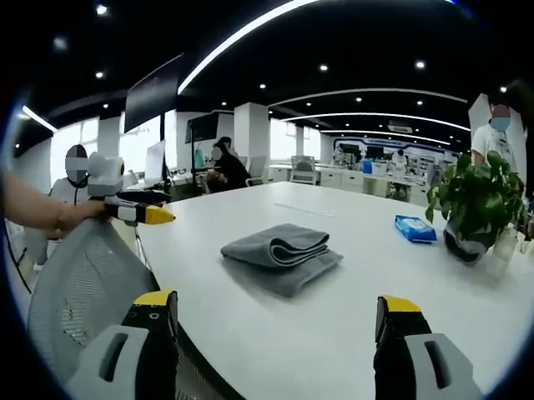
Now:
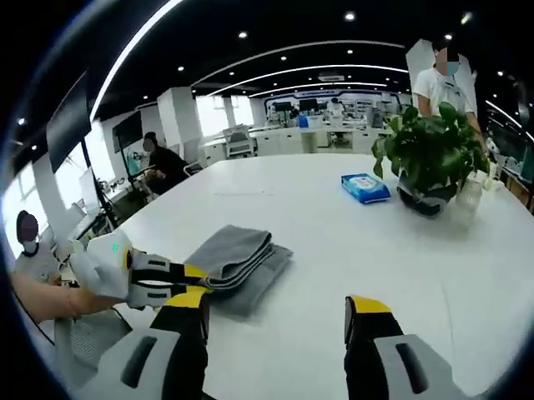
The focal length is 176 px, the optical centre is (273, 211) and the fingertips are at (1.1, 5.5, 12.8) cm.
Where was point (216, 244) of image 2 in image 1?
[275, 233]
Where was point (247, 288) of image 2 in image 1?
[298, 272]
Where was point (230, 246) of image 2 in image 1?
[289, 237]
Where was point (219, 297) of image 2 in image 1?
[266, 273]
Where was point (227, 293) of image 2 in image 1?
[279, 270]
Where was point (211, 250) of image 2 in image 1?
[269, 236]
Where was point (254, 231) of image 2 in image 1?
[313, 230]
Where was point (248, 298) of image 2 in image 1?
[296, 280]
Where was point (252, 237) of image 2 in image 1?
[311, 234]
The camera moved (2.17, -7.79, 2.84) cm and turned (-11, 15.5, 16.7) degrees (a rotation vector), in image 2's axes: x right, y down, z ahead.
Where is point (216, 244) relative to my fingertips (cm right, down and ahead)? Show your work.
In image 1: (275, 233)
Lens distortion: small
With the camera's turn undone = (275, 233) rotated by (11, -15.5, -16.7) degrees = (229, 205)
Disparity in y = 205 - 244 = -39 px
Pixels from centre = 205 - 211 = -6 px
Depth = (focal length * move down - pixels from centre * move ahead) / disparity = (176 * (-7.79) - (-6) * 2.84) / (-39) = (-1371.04 - (-17.04)) / (-39) = -1354 / (-39) = 34.7 cm
Right of the camera ~ -11.8 cm
Down from the camera ~ 6.8 cm
From the fingertips = (right, down, depth) - fingertips = (-11.8, 6.8, 34.7) - (1.1, 5.5, 12.8) = (-12.9, 1.3, 21.9) cm
Between the fingers? no
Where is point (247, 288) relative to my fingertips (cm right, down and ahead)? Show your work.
In image 1: (298, 272)
Lens distortion: small
With the camera's turn undone = (298, 272) rotated by (11, -15.5, -16.7) degrees = (261, 233)
Disparity in y = 233 - 288 = -55 px
Pixels from centre = 233 - 211 = 22 px
Depth = (focal length * move down - pixels from centre * move ahead) / disparity = (176 * (-7.79) - 22 * 2.84) / (-55) = (-1371.04 - 62.48) / (-55) = -1433.52 / (-55) = 26.1 cm
Right of the camera ~ -4.2 cm
Down from the camera ~ 12.3 cm
From the fingertips = (right, down, depth) - fingertips = (-4.2, 12.3, 26.1) - (1.1, 5.5, 12.8) = (-5.3, 6.8, 13.3) cm
Between the fingers? no
